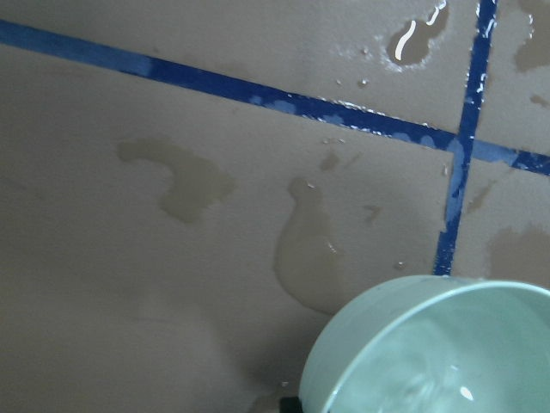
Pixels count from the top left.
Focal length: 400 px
Operator: Find the distance between the spot at pixel 61,350 and the camera.
A) 6.9 in
B) 10.4 in
Robot: A)
Operator: What is the distance between the camera and the spot at pixel 164,305?
A) 1.3 in
B) 2.3 in
C) 7.2 in
D) 4.1 in
Robot: C)
Operator: Where along the depth axis is the spot at pixel 87,215, counting from the camera?
A) 6.9 in
B) 17.5 in
C) 11.0 in
Robot: A)
Operator: What's the distance between the spot at pixel 19,355 and the spot at pixel 293,318?
A) 20.6 in
B) 9.9 in
C) 2.3 in
D) 4.8 in
Robot: D)
Operator: Estimate depth: the spot at pixel 19,355.
A) 19.8 in
B) 33.7 in
C) 11.6 in
D) 6.8 in
Robot: D)
Operator: From the camera, how far is the spot at pixel 91,209?
A) 6.9 in
B) 51.0 in
C) 26.2 in
D) 13.4 in
Robot: A)
Operator: distance camera the spot at pixel 293,318
A) 18.3 in
B) 7.6 in
C) 28.3 in
D) 11.8 in
Robot: B)
